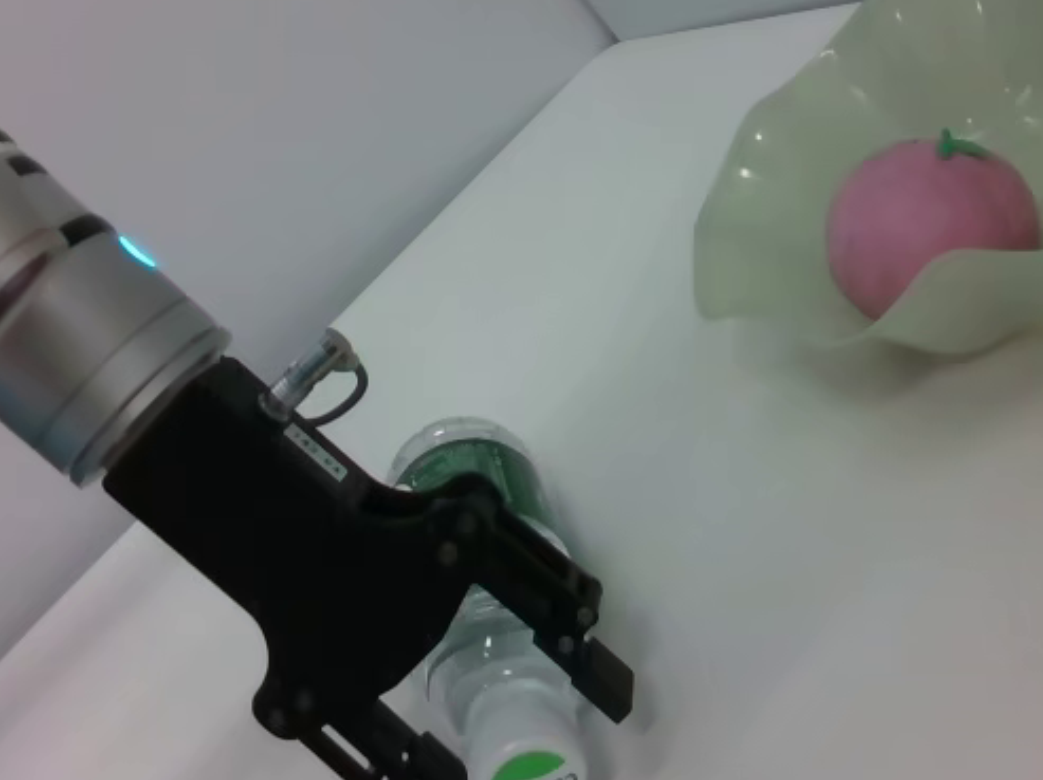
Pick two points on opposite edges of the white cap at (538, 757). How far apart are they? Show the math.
Physical size ≈ 3.1 cm
Edges: (467, 761), (582, 755)
Apparent size = √((582 − 467)² + (761 − 755)²) = 115 px
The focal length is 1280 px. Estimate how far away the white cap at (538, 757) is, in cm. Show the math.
Depth = focal length × physical size / apparent size = 1280 × 3.1 / 115 = 34.5 cm
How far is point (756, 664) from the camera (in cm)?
36.9
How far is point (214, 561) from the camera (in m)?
0.320
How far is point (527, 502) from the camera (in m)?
0.435
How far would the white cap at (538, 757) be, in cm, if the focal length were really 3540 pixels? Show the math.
Depth = focal length × physical size / apparent size = 3540 × 3.1 / 115 = 95.4 cm
